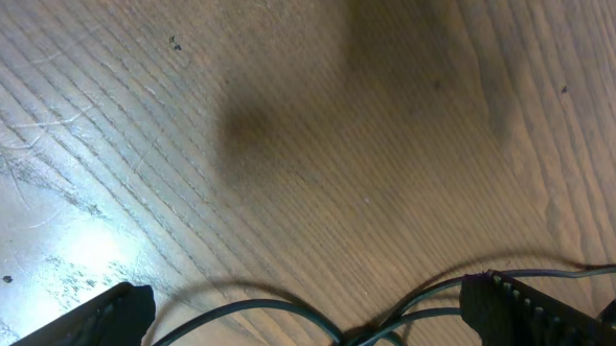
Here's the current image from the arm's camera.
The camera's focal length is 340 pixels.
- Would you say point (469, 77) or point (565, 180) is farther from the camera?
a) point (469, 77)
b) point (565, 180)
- b) point (565, 180)
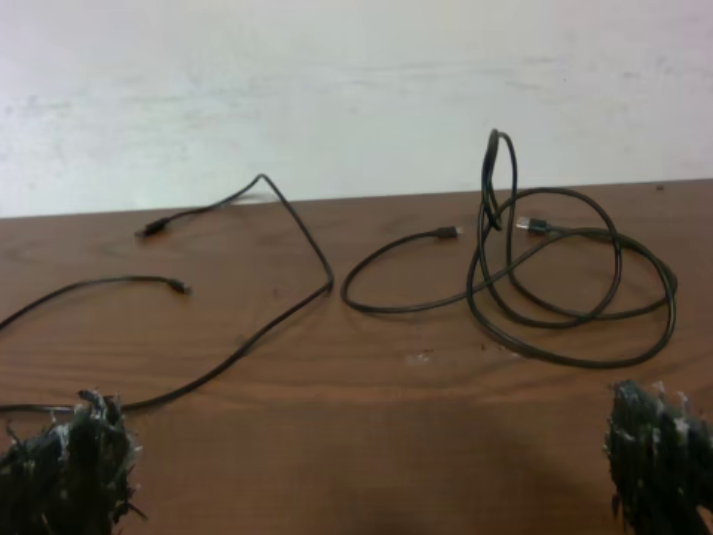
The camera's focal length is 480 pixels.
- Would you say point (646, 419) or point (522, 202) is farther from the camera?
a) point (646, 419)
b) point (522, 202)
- b) point (522, 202)
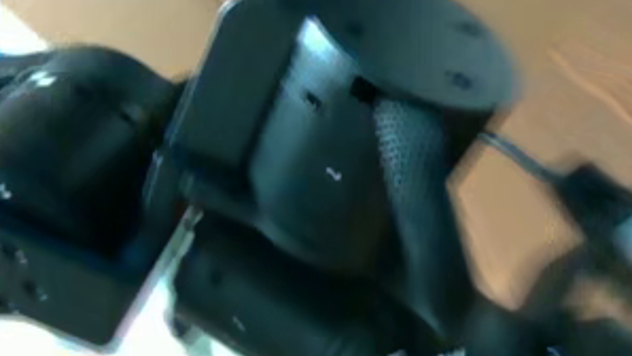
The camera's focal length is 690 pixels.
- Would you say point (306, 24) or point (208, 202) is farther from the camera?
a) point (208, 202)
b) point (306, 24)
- a) point (208, 202)
